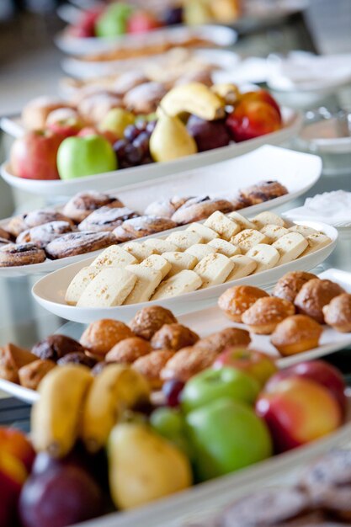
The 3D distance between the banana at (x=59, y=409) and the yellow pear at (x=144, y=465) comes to 0.10 m.
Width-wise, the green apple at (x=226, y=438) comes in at 0.07 m.
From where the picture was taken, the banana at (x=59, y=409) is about 1.34 m away.
